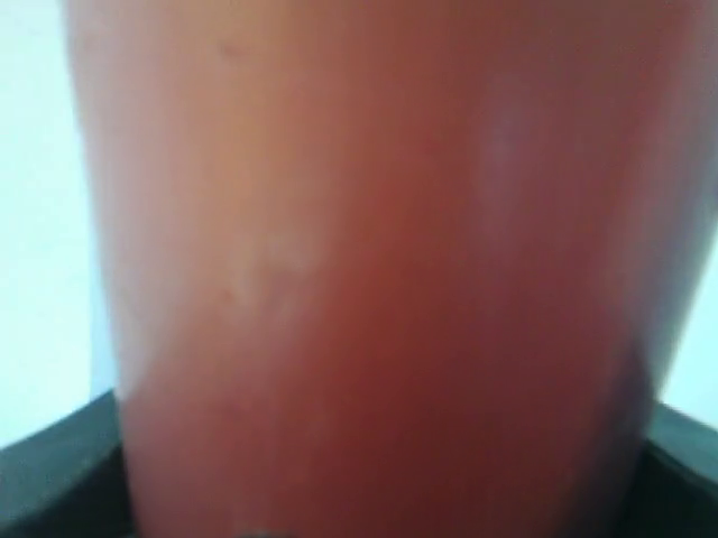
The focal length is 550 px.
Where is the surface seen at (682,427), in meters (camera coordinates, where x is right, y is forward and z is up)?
(0.047, 0.080, -0.026)

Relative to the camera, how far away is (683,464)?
0.071m

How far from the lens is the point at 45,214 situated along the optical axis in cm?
34.8

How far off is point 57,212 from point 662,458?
1.195ft

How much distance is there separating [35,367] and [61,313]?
4.2 cm

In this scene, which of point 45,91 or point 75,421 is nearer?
point 75,421

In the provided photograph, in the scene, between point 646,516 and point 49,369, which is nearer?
point 646,516

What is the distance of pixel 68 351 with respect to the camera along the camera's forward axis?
1.276ft

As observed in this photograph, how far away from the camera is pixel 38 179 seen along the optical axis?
1.113ft

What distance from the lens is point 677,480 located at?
71mm

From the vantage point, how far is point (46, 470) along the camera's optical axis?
0.070 m

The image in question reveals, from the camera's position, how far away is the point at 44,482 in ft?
0.221

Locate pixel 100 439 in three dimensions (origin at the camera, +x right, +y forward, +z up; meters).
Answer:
(-0.036, 0.078, -0.027)

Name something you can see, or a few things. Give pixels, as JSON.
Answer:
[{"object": "bottle", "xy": [370, 270]}]

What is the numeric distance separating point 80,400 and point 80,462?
1.255 feet

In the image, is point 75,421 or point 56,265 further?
point 56,265

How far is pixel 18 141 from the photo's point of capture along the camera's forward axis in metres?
0.326

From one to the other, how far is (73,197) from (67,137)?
0.039 metres
